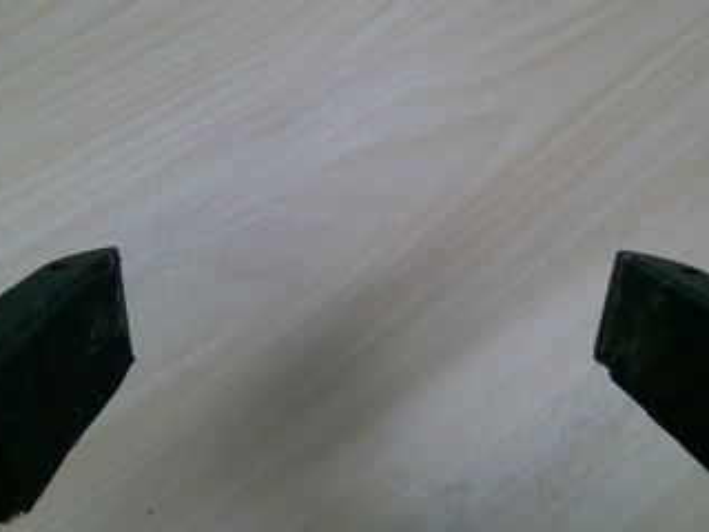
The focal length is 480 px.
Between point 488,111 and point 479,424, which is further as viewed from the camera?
point 488,111

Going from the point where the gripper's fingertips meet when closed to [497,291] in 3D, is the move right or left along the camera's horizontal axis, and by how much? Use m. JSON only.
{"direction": "right", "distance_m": 0.044}

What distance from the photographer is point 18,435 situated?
6.1cm

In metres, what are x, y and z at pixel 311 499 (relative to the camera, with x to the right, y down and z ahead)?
(-0.013, 0.072, 0.148)

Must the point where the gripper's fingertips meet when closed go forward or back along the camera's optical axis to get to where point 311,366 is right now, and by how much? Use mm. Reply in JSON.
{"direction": "forward", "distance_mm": 43}

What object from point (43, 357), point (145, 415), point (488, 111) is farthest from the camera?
point (488, 111)

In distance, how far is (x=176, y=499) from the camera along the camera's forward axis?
0.472ft

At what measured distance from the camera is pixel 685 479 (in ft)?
0.522

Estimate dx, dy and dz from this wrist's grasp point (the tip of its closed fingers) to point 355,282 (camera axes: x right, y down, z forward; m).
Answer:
(-0.004, 0.004, 0.050)

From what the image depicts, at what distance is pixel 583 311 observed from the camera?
0.167m

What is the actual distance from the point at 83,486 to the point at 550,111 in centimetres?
20.3

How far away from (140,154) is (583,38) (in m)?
0.172

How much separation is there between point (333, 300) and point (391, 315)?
0.020m

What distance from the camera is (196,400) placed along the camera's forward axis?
0.493 ft

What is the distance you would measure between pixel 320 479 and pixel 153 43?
0.535ft

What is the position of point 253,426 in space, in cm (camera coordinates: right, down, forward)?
(-3.2, 5.1, 15.0)

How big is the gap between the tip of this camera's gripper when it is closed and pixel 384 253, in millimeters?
54

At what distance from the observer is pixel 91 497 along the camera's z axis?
142 mm

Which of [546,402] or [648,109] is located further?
[648,109]

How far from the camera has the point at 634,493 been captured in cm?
15.7

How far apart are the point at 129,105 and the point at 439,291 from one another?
0.418 feet

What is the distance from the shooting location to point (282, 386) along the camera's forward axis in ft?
0.503

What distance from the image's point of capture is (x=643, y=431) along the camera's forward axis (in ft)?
0.528

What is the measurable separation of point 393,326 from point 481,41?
0.374 feet

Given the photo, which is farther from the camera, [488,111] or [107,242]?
[488,111]

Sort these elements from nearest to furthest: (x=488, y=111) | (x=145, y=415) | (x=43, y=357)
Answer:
(x=43, y=357)
(x=145, y=415)
(x=488, y=111)

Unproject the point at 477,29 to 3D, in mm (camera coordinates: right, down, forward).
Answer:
(47, -90, 185)
